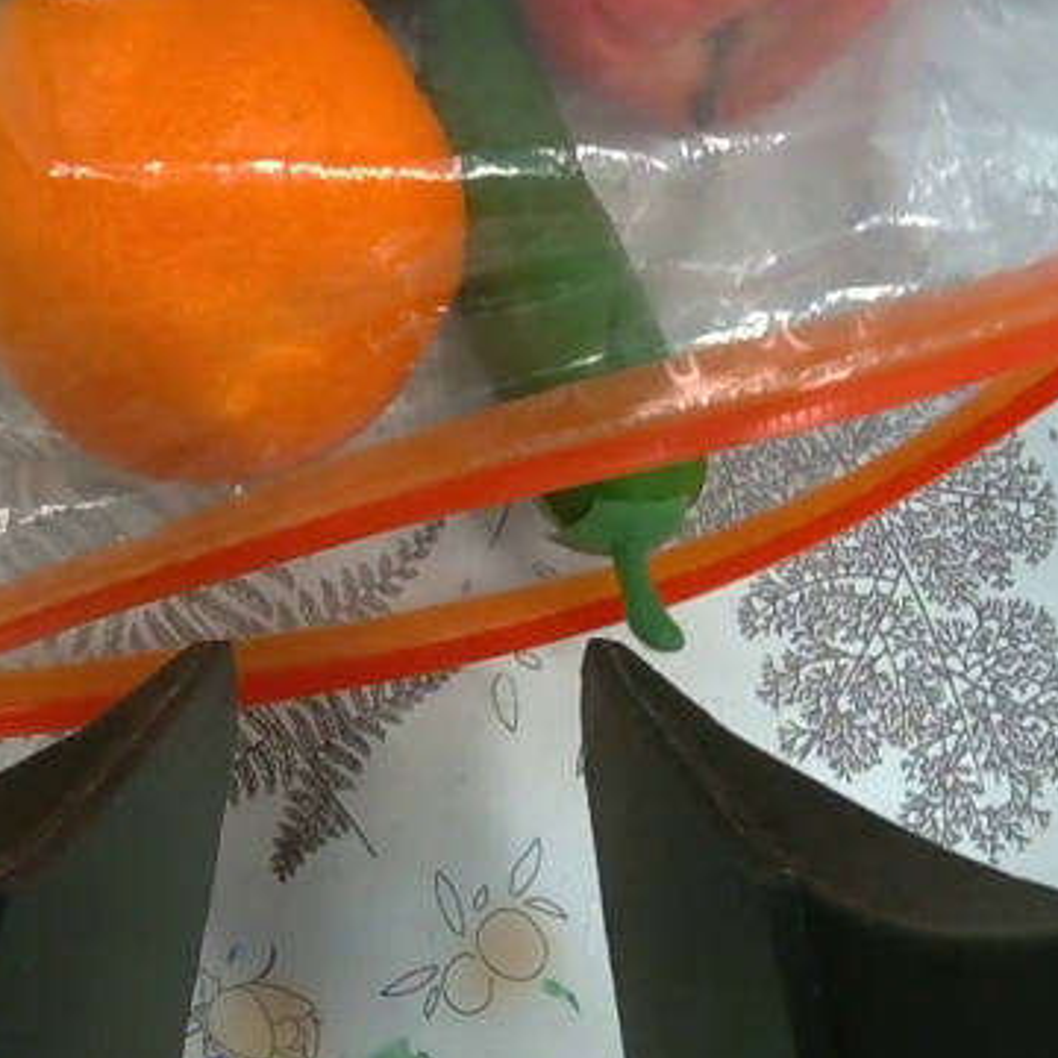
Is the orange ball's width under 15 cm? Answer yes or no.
yes
